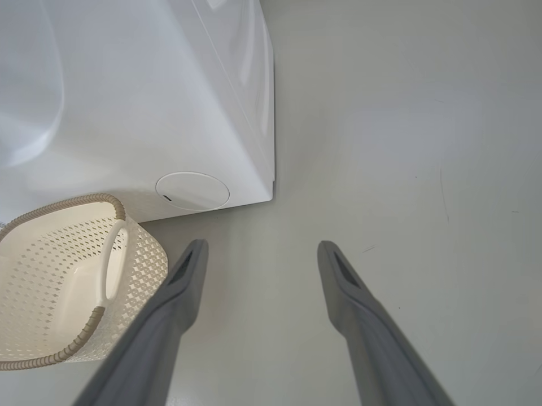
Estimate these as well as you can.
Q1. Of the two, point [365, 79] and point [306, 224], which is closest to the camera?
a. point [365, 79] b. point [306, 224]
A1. b. point [306, 224]

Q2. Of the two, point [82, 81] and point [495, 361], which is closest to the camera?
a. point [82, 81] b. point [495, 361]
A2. a. point [82, 81]

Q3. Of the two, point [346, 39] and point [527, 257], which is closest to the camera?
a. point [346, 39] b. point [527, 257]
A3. b. point [527, 257]

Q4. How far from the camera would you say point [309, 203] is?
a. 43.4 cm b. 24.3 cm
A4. a. 43.4 cm

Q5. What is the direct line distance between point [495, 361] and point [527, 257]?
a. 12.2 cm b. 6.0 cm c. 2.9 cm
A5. a. 12.2 cm

